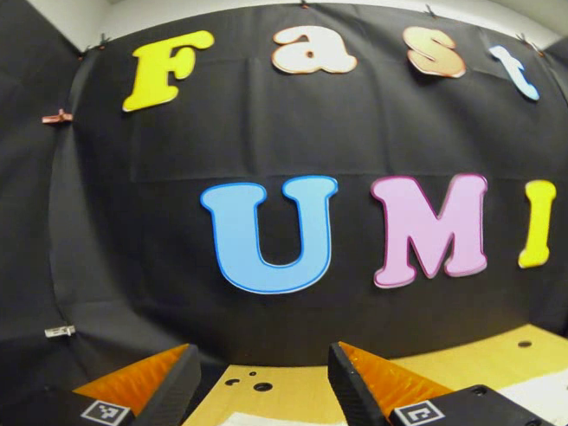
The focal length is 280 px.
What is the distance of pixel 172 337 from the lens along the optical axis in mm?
670

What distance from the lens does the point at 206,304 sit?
0.658 metres

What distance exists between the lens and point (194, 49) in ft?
2.118

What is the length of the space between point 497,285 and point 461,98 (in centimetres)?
61.4

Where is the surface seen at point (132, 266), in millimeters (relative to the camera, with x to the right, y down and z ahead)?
(-409, 162, 655)

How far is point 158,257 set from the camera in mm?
651

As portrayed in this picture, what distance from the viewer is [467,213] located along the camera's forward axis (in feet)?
1.943

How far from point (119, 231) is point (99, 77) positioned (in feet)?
1.930

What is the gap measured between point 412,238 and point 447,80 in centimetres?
50.8

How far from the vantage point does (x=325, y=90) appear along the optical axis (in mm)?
610

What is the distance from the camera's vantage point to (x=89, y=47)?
2.222ft

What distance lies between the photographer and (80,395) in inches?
2.35

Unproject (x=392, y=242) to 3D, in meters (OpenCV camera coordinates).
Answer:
(0.255, 0.075, 0.609)

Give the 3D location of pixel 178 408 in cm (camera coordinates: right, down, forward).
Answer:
(-4.4, 9.7, 8.6)

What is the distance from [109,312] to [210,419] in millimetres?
437

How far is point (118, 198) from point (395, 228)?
0.706 m

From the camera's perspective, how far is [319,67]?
61.5 centimetres

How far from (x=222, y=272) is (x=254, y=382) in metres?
0.379
